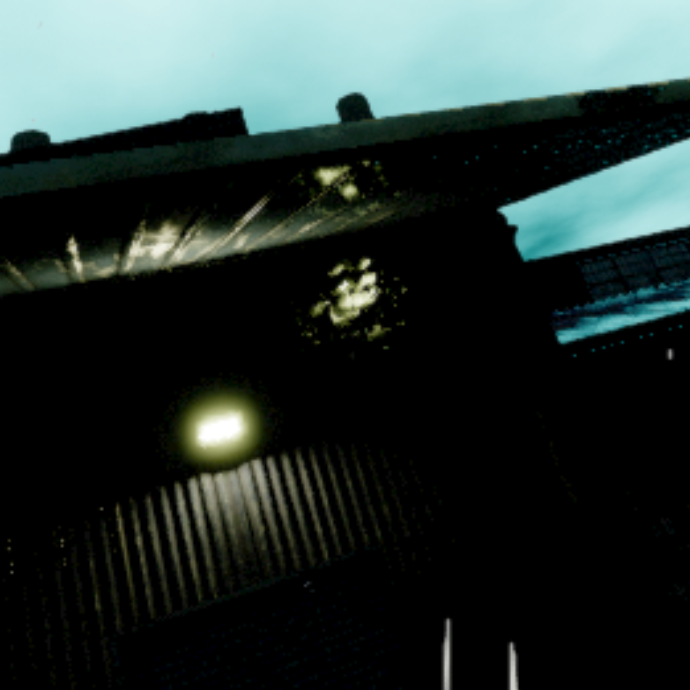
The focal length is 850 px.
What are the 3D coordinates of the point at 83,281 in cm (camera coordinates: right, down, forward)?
(-291, -77, 1001)

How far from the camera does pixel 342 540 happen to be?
10.5m

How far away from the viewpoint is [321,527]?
10508 mm

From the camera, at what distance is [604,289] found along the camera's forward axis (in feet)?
76.7

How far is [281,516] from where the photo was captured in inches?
413

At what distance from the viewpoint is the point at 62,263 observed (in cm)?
773

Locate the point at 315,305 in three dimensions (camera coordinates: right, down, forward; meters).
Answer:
(-0.35, -0.57, 11.58)

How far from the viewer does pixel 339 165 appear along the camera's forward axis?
532cm

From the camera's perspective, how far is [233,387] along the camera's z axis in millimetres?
10990

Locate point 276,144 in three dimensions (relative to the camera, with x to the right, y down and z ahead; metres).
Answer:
(-0.41, -1.23, 5.11)

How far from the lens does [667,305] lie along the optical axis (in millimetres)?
14110

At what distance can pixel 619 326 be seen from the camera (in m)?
12.4
